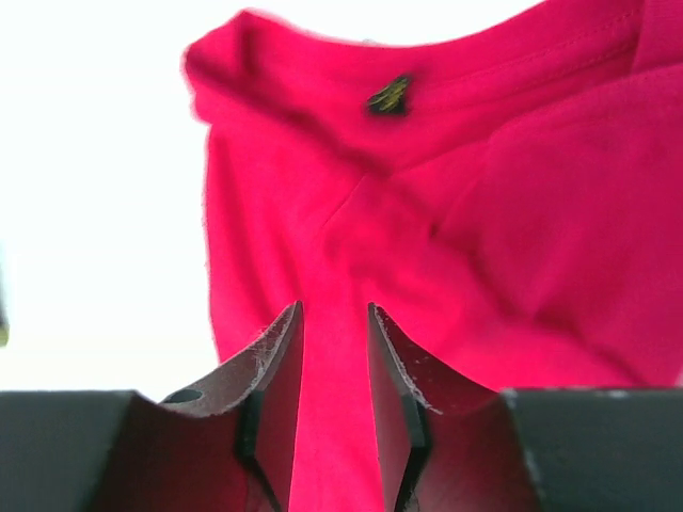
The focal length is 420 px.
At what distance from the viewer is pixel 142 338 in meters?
0.302

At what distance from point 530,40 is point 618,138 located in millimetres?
40

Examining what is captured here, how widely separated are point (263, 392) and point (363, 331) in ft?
0.364

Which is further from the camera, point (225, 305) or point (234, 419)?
point (225, 305)

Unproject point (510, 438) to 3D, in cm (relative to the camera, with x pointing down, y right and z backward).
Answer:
(1.5, 1.4, -3.3)

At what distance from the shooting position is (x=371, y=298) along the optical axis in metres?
0.177

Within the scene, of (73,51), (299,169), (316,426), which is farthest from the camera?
(73,51)

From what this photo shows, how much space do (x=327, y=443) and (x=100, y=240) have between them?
0.214 m

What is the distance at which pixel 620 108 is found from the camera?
0.398 ft

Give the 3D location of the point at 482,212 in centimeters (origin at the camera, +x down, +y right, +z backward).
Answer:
(-1.6, 5.1, -14.8)

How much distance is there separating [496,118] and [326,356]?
0.124 metres

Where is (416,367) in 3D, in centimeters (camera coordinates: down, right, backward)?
(2.4, 1.7, -9.0)

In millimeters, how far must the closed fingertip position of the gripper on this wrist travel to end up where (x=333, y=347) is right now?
48

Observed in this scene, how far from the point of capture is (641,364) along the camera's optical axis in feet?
0.444

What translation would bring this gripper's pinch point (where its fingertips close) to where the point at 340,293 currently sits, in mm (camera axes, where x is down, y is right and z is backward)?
(-5, 3, -34)

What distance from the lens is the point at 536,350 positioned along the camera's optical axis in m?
0.150

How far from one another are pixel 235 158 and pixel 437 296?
0.360ft

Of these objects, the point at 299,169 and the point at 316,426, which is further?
the point at 316,426

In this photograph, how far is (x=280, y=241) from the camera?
191 mm

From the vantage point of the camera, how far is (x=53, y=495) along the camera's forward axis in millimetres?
29

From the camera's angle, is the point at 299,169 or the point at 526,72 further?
the point at 299,169

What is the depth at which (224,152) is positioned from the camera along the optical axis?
0.193 meters

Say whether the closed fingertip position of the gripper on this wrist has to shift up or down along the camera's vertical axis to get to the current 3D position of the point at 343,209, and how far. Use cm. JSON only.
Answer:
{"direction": "up", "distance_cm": 4.0}

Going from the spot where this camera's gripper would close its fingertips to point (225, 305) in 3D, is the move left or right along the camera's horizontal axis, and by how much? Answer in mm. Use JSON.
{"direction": "left", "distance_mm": 56}

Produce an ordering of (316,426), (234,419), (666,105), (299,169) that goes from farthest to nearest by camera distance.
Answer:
(316,426)
(299,169)
(666,105)
(234,419)

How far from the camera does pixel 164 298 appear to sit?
273 mm

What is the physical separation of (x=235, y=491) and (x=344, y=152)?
135mm
